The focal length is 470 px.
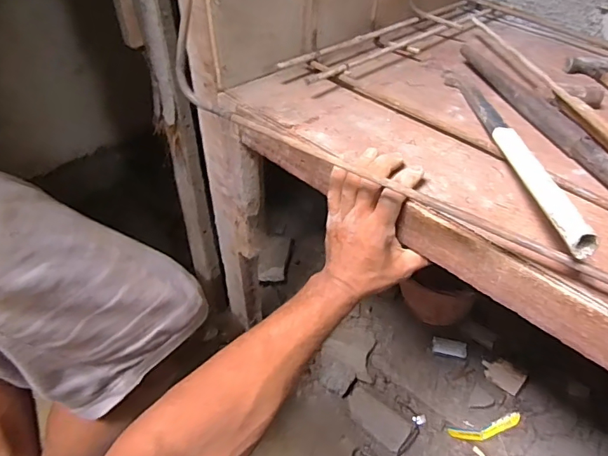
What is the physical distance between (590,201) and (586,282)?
0.110 metres

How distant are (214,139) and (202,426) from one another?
1.394 feet

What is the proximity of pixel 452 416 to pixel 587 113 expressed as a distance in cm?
65.6

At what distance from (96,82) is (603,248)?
1365 millimetres

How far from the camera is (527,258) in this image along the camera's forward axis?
1.305 feet

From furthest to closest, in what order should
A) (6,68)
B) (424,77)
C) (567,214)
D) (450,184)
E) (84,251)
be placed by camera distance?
(6,68)
(424,77)
(450,184)
(84,251)
(567,214)

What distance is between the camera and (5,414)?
0.707m

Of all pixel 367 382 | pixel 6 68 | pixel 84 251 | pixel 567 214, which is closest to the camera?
pixel 567 214

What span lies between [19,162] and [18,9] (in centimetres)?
40.8

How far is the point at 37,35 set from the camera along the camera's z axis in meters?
1.240

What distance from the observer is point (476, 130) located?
1.815 ft

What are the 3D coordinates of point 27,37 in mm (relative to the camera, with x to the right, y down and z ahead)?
(-674, -472, 1231)

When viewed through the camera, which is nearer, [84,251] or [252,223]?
[84,251]

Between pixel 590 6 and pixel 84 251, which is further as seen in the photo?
pixel 590 6

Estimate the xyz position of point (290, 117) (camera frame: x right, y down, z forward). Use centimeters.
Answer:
(-1.3, -13.6, 57.7)

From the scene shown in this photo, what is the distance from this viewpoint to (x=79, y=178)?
149.1cm

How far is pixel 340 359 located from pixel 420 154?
0.649m

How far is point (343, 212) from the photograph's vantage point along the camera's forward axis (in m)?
0.509

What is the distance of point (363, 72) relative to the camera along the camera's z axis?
686 millimetres

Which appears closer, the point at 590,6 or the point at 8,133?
the point at 590,6

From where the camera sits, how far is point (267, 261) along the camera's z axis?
3.942ft

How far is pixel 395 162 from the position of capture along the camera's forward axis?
0.480 m

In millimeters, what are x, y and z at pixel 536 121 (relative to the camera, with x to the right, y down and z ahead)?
(285, -130, 537)
